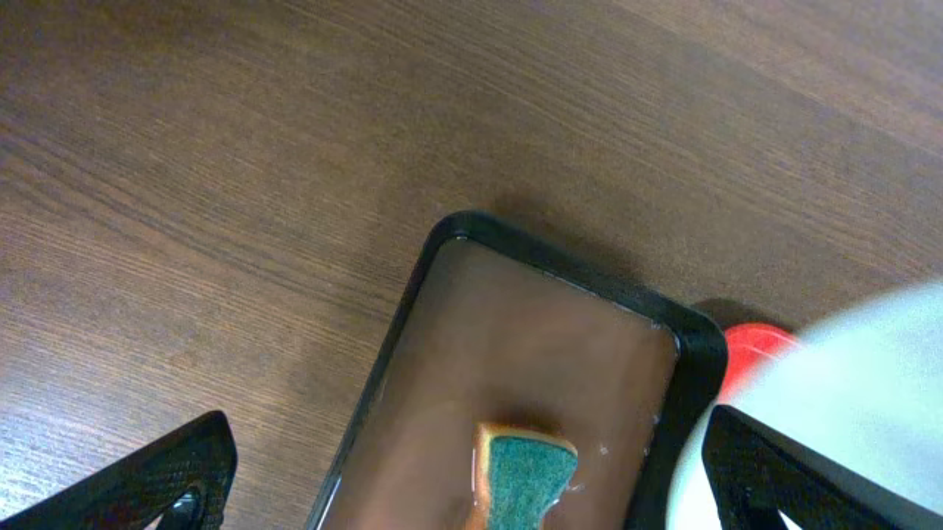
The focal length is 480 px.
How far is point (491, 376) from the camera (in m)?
0.289
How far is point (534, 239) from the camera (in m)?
0.268
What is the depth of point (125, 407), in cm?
25.4
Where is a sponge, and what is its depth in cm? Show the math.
Pixel: (525, 458)
Endpoints: (474, 475), (565, 486)
Size in the image = √((565 − 474)² + (486 − 475)²) = 92 px
Physical size ≈ 5.0 cm
Distance = focal length × physical size / size in the image = 480 × 5.0 / 92 = 26.1 cm
